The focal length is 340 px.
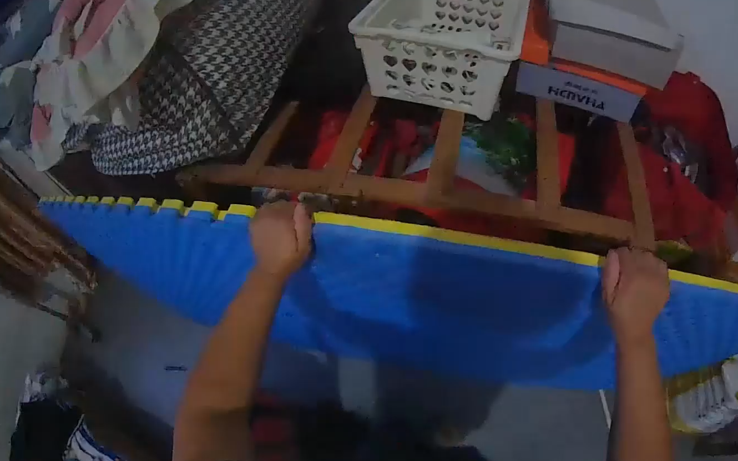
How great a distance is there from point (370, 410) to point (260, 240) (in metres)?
1.003

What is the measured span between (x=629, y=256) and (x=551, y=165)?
23.2cm

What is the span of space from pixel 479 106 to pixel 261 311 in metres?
0.455

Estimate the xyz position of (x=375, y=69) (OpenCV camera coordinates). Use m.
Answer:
(0.006, -0.284, 0.556)

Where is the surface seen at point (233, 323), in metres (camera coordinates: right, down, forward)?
(-0.151, 0.099, 0.348)

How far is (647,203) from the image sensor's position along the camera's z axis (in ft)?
1.356

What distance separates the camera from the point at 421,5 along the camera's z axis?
690 millimetres

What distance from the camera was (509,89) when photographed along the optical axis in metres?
0.580

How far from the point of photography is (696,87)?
1.625 feet

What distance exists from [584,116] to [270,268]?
0.959 metres

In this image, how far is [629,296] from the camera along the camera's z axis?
0.904 ft

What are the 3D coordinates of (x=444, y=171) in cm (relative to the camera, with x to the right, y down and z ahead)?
(11.1, -9.0, 50.3)

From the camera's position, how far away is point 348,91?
75.8cm

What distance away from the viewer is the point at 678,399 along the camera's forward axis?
2.691 ft

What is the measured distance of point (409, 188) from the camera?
49.5 centimetres

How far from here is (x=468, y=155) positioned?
0.557m
